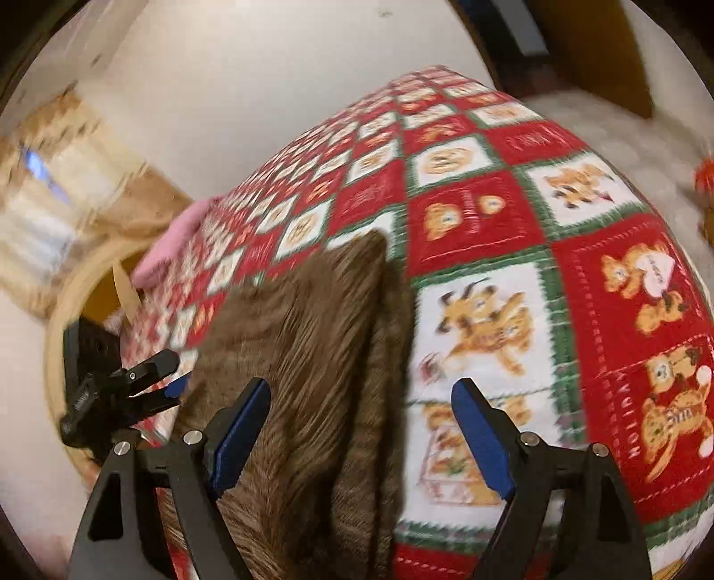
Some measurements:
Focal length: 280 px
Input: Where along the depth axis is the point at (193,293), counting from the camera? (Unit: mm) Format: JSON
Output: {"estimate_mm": 474}
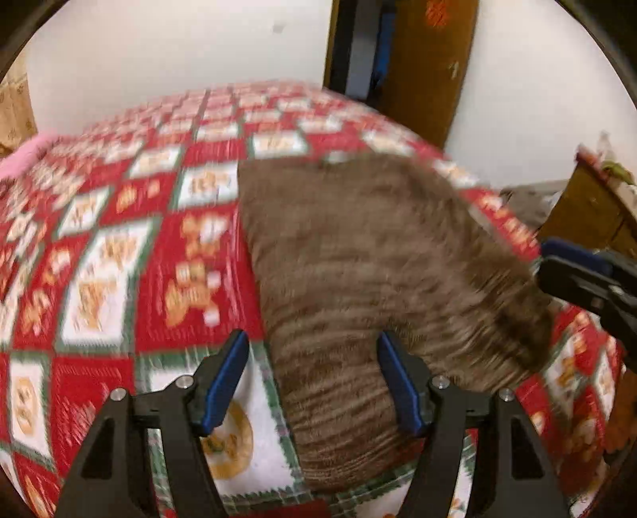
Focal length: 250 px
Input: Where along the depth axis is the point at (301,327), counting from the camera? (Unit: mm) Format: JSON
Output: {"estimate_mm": 104}
